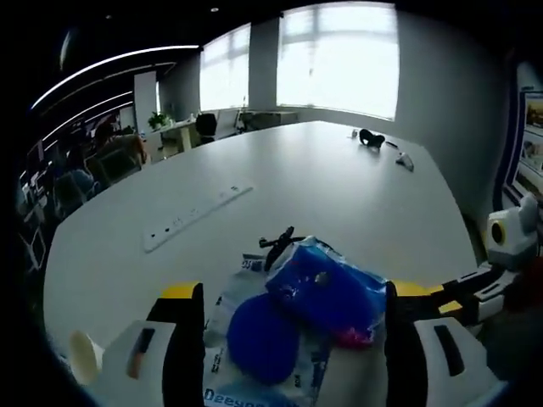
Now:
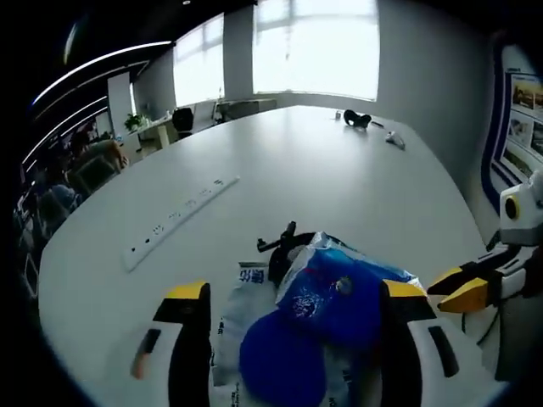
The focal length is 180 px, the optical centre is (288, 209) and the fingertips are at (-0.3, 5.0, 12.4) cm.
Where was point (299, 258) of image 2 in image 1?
[285, 251]
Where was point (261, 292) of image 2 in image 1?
[257, 278]
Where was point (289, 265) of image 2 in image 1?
[277, 257]
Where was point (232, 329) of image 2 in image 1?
[227, 303]
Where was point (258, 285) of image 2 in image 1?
[255, 272]
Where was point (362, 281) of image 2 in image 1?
[340, 277]
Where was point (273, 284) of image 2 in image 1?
[266, 272]
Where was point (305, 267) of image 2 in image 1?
[290, 259]
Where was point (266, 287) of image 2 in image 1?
[261, 275]
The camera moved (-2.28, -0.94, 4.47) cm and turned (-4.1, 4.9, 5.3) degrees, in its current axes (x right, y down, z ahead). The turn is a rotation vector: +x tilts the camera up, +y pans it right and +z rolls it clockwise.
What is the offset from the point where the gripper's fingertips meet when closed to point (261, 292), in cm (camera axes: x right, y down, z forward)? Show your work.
Match in image 1: (257, 278)
Lens distortion: too large to triangulate
Depth ≈ 17.4 cm
Right of the camera ≈ -2.9 cm
Down from the camera ≈ 8.9 cm
Offset = (right, down, depth) - fingertips = (-2.9, 8.9, 17.4) - (-0.3, 5.0, 12.4) = (-2.6, 3.9, 5.0) cm
If I closed now, would that point be between the fingertips? no
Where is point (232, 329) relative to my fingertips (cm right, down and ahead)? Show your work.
Match in image 1: (227, 303)
Lens distortion: too large to triangulate
Depth ≈ 13.7 cm
Right of the camera ≈ -5.4 cm
Down from the camera ≈ 11.5 cm
Offset = (right, down, depth) - fingertips = (-5.4, 11.5, 13.7) - (-0.3, 5.0, 12.4) = (-5.1, 6.5, 1.3) cm
If I closed now, would that point be between the fingertips? no
